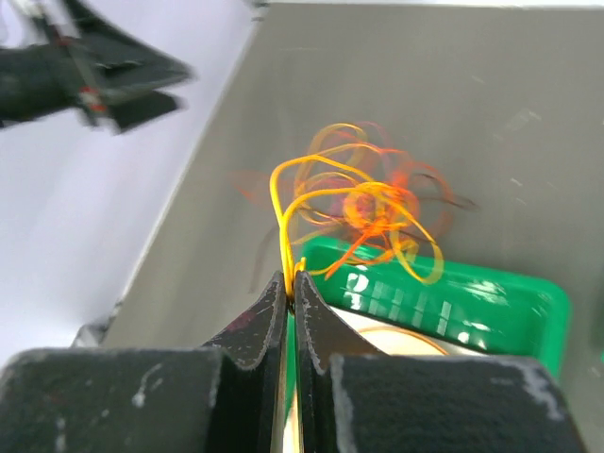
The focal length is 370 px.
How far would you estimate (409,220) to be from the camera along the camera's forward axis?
0.416 meters

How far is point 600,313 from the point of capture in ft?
1.001

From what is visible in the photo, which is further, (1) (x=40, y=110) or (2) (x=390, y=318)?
(2) (x=390, y=318)

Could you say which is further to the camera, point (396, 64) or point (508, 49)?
point (396, 64)

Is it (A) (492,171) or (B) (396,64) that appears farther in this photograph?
(B) (396,64)

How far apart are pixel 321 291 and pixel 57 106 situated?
0.326m

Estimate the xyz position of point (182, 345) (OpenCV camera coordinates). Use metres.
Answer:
(-0.181, 0.176, 0.559)

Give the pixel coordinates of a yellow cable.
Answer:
(283, 226)

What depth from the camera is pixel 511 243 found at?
1.164ft

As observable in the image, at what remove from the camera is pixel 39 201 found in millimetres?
589

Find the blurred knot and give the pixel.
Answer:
(372, 207)

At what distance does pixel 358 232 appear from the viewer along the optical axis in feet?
1.466

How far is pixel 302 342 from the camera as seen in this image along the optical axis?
0.271 ft

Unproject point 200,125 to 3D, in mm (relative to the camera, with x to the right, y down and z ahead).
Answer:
(-194, -198, 705)

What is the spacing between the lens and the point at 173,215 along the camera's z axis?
65.4 cm

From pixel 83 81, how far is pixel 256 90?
0.354 meters

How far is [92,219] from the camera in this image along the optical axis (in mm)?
661

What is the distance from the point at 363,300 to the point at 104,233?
1.706ft
